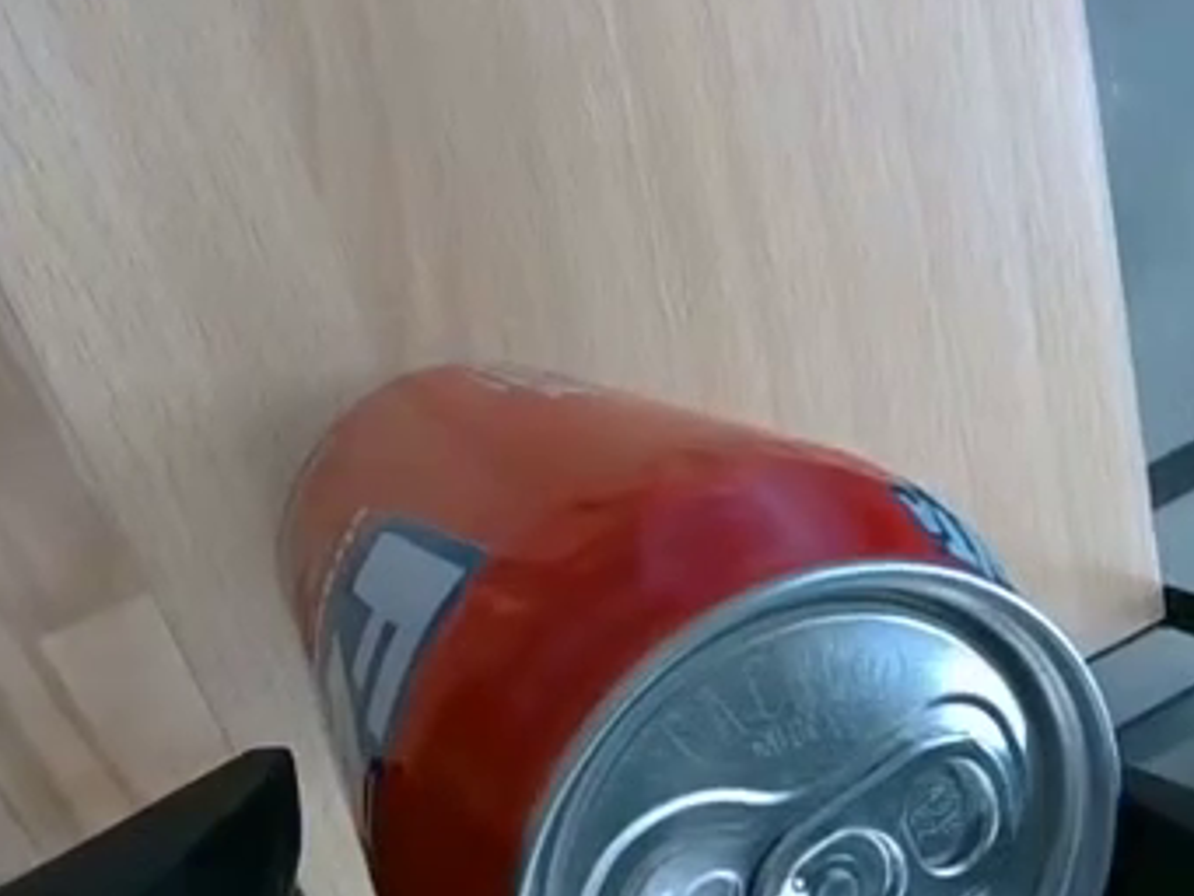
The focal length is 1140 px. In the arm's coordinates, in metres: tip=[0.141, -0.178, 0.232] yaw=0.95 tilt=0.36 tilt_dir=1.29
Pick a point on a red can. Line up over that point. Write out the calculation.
Red can: at (614, 705)
Where the gripper would land: (710, 794)
Error right in the image: about -0.017 m
Error up in the image: about 0.017 m
Image right, in the arm's axes = (cos(yaw), sin(yaw)) = (cos(0.95), sin(0.95)) = (0.582, 0.813)
Image up, in the arm's axes = (-sin(yaw), cos(yaw)) = (-0.813, 0.582)
Move = error right * image right + error up * image up = -0.017 * (0.582, 0.813) + 0.017 * (-0.813, 0.582) = (-0.024, -0.004) m
New position = tip + move = (0.141, -0.178) + (-0.024, -0.004) = (0.117, -0.182) m
Length of the move = sqrt((-0.024)^2 + (-0.004)^2) = 0.024 m
Lined up already (within 0.02 m)? 0.024 >= 0.02, so no
